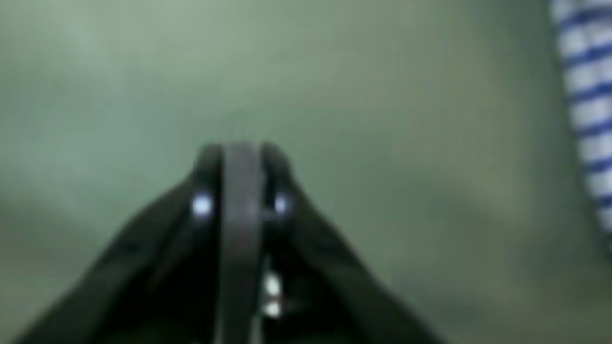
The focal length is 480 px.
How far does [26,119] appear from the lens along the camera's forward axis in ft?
0.69

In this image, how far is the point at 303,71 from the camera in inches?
9.16

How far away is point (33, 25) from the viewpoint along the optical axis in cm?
20.9

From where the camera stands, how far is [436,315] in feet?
0.80

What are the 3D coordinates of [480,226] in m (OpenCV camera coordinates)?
(0.083, 0.027, 0.249)

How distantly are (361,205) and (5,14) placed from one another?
0.19 metres

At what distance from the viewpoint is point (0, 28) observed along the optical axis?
207 millimetres

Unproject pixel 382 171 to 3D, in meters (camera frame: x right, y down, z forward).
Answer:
(0.035, 0.000, 0.240)

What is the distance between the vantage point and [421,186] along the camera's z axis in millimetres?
244

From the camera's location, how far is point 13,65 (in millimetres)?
208

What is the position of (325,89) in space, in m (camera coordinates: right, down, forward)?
(0.008, -0.038, 0.235)

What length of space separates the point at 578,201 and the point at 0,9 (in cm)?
29.1

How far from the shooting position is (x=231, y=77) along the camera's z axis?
0.743 feet

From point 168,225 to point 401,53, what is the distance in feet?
0.59

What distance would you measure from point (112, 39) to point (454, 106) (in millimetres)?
165

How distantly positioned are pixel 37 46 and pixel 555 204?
0.852 ft

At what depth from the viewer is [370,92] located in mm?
238

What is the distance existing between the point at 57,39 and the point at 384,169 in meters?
0.17
